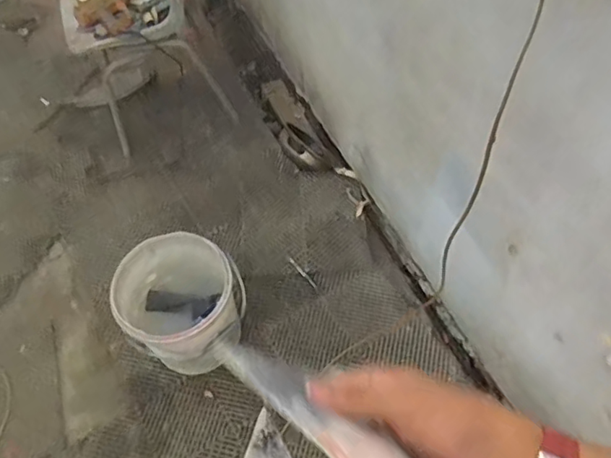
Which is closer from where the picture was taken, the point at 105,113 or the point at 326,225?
the point at 326,225

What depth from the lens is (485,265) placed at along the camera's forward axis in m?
1.24

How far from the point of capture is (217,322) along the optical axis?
57.64 inches

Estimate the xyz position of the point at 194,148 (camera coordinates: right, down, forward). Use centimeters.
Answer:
(-40.5, -29.4, 205.7)

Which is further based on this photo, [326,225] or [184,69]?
[184,69]

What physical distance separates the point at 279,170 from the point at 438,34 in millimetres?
997

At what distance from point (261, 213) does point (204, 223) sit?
19.4cm

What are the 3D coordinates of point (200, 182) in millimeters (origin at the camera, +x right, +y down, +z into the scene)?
(-370, -164, 1978)

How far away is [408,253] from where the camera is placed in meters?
1.77

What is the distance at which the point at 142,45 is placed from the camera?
174.1 centimetres

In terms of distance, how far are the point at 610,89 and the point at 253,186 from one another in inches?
53.06

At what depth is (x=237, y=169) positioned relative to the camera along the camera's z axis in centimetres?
198.7

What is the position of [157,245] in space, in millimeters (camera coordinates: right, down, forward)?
(-391, 43, 1480)

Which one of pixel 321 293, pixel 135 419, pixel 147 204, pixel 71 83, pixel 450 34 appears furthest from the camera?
pixel 71 83

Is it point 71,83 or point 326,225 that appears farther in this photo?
point 71,83

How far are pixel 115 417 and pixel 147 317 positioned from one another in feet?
0.93

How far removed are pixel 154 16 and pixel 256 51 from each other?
101.9 cm

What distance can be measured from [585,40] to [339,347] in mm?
1127

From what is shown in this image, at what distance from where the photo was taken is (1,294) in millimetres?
1782

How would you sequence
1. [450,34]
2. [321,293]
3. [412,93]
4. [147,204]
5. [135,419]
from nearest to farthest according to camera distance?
[450,34] < [412,93] < [135,419] < [321,293] < [147,204]

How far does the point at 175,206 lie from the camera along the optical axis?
1.94 meters

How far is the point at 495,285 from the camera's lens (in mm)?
1241

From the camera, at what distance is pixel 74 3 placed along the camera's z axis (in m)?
1.84
